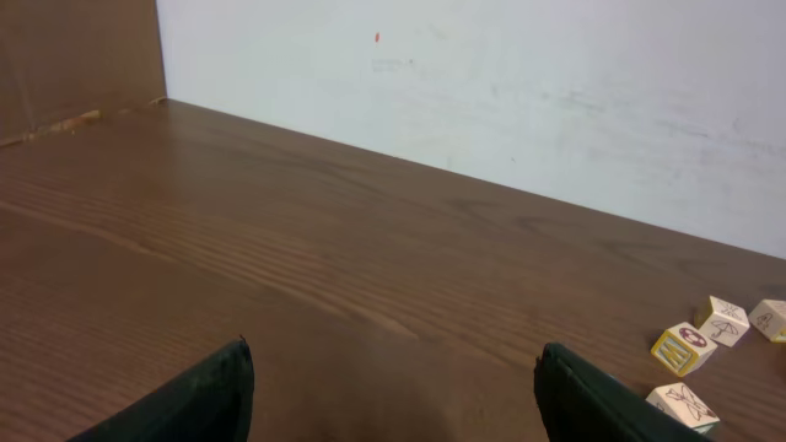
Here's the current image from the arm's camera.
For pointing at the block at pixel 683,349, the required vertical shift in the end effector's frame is down.
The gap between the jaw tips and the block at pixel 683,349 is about 34 centimeters.
